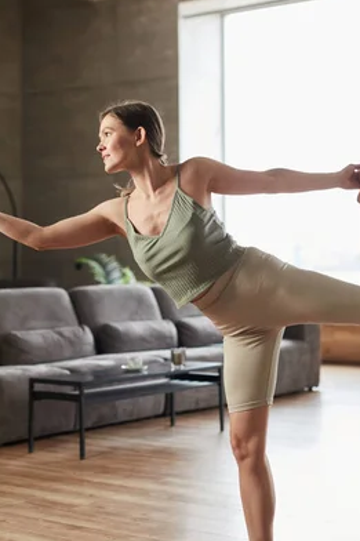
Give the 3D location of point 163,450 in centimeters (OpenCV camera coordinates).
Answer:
(-9, 96, 589)

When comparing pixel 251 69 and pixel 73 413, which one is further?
pixel 251 69

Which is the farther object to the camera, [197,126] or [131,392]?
[197,126]

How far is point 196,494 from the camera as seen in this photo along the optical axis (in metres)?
4.80

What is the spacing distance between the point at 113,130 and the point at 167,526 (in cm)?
176

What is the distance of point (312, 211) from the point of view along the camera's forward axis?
10993mm

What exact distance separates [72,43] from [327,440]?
7337 millimetres

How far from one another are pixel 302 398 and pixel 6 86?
620 cm

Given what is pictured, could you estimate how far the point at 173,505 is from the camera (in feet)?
15.0

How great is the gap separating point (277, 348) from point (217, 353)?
14.7ft

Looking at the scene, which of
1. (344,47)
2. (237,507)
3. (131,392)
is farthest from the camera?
(344,47)

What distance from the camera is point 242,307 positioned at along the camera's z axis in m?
3.02

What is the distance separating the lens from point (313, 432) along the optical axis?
6.45 metres

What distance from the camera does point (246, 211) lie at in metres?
11.5

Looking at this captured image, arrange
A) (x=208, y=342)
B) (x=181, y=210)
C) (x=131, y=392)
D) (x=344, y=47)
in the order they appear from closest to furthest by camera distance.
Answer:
(x=181, y=210)
(x=131, y=392)
(x=208, y=342)
(x=344, y=47)

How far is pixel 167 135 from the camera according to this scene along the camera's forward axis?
37.9ft

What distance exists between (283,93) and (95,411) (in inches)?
219

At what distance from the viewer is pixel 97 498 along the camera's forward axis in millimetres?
4759

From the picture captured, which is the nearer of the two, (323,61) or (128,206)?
(128,206)

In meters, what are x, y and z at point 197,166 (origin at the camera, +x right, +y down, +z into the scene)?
(0.05, -0.30, 3.10)

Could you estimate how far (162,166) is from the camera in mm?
3189

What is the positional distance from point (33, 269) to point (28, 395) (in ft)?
21.7

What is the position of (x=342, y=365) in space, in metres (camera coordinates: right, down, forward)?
(1.54, 0.89, 10.38)
